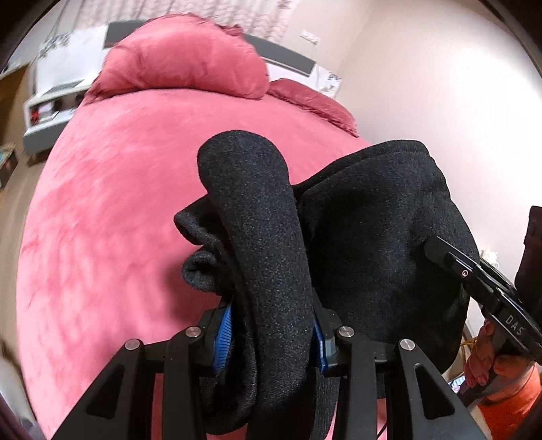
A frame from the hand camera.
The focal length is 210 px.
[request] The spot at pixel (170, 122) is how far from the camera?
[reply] 43.3 centimetres.
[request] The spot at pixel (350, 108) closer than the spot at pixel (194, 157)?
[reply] No.
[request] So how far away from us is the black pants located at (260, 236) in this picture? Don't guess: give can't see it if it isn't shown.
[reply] 7.7 centimetres.
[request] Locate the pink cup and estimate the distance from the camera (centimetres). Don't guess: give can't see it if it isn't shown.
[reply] can't see it
